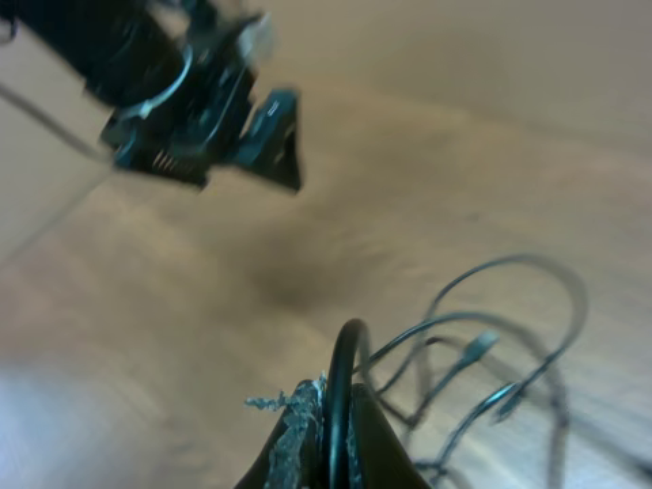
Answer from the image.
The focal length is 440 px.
The 3D distance between the spot at pixel (386, 208) and the spot at pixel (68, 291) comes to 0.47 m.
Seen from the camera, of the spot at pixel (68, 291) and the spot at pixel (386, 208) the further one is the spot at pixel (68, 291).
Relative to the camera, the spot at pixel (473, 325) sits at a depth of 0.42 m.
The estimated depth of the spot at pixel (588, 94) from the camera is 0.48 m.
From the camera's viewpoint, the closer of the spot at pixel (473, 68) and the spot at pixel (307, 431) is the spot at pixel (307, 431).
The spot at pixel (497, 337) appears at a camera distance of 0.41 m.
The real-world distance between the spot at pixel (588, 94) and the spot at pixel (473, 325) is approximately 0.30 m.
